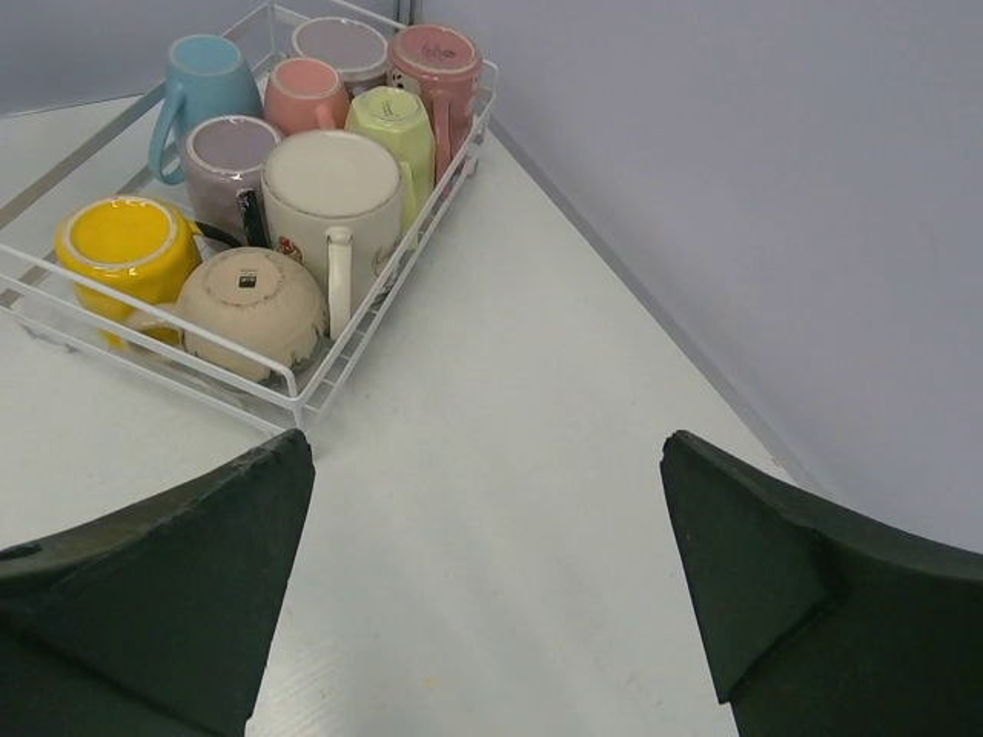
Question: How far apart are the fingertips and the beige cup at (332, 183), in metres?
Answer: Approx. 0.34 m.

